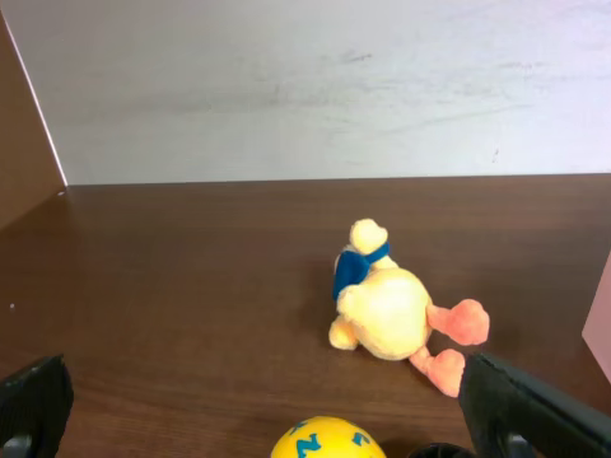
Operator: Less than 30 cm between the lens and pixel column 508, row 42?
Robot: nope
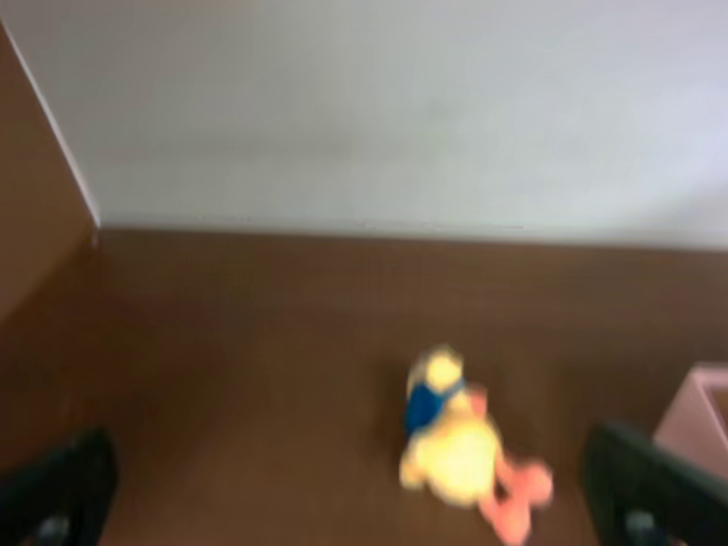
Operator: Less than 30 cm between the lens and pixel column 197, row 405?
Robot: nope
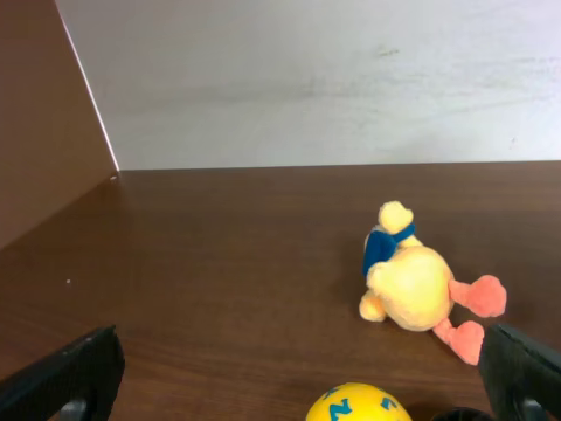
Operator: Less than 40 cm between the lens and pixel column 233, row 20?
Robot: nope
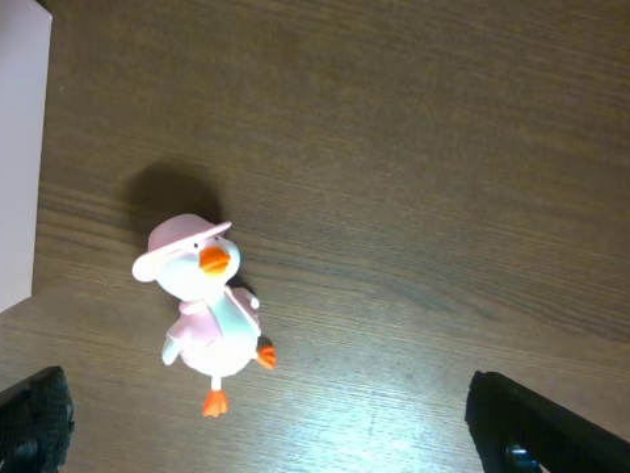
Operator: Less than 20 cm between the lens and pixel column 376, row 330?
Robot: nope
